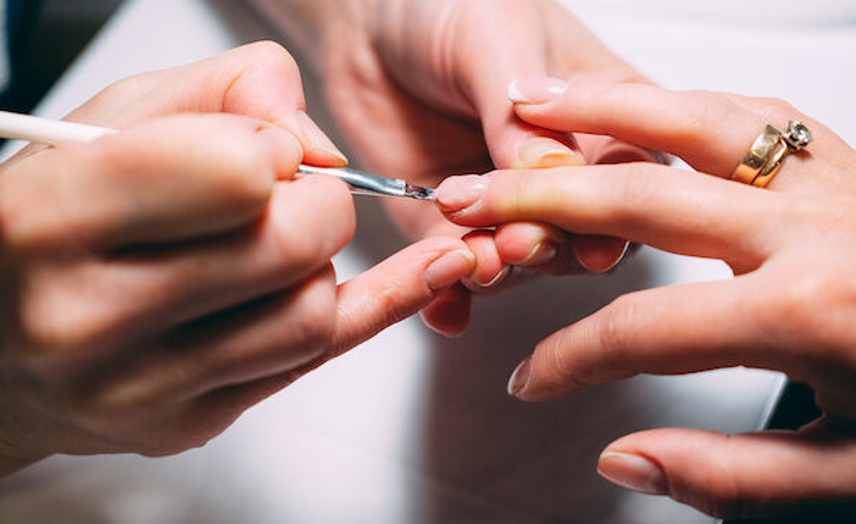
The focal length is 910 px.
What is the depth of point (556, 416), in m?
0.25
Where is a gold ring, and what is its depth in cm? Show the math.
Position in the image: (771, 153)
Edge pixels: (737, 180), (804, 125)
Apparent size = √((804 − 737)² + (180 − 125)²) = 87 px
Real size ≈ 2.0 cm
Distance from the camera = focal length × real size / apparent size = 910 × 2.0 / 87 = 20.9 cm
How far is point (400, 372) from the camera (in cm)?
26.3
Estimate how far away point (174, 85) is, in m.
0.21
